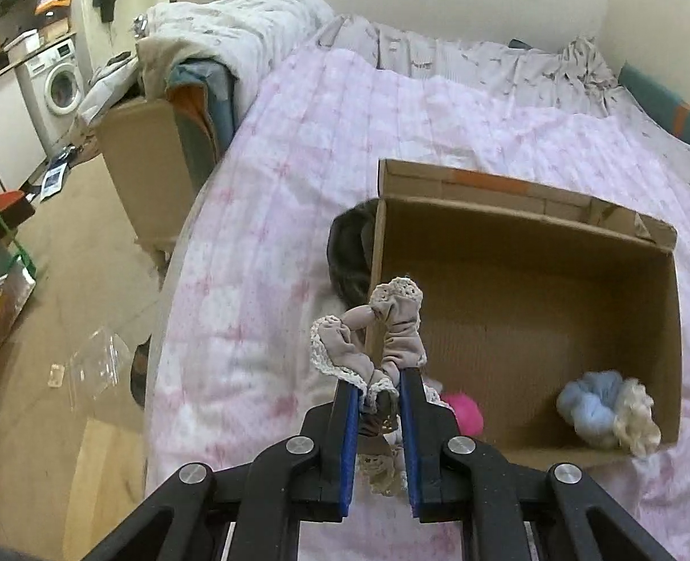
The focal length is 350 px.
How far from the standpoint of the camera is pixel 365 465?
11.5cm

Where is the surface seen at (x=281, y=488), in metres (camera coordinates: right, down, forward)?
(-0.014, 0.043, 0.064)

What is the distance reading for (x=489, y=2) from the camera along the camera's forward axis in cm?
114.9

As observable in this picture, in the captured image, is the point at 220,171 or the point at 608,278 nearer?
the point at 608,278

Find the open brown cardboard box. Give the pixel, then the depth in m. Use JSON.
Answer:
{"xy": [526, 307], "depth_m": 0.319}

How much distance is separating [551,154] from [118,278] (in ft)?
4.401

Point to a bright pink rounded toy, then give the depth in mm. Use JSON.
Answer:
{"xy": [466, 410], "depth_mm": 269}

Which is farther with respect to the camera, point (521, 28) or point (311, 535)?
point (521, 28)

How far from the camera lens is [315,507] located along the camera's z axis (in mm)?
66

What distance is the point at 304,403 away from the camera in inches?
12.17

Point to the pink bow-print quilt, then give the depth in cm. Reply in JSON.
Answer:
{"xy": [280, 216], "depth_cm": 44.0}

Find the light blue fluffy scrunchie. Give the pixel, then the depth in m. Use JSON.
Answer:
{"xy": [591, 399], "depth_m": 0.230}

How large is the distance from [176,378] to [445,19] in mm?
1724

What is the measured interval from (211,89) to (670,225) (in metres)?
0.588

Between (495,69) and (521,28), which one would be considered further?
(521,28)

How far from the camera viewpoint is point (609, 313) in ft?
1.018

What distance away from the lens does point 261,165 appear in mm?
472

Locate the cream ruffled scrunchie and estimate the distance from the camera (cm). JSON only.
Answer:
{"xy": [637, 422], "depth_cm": 18.9}

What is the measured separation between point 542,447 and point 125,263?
51.85 inches

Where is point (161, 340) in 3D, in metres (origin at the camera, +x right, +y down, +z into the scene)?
(-0.219, 0.069, 0.373)

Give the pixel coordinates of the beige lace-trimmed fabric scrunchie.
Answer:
(369, 336)

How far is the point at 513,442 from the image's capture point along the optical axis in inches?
10.73

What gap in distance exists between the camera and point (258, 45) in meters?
0.546
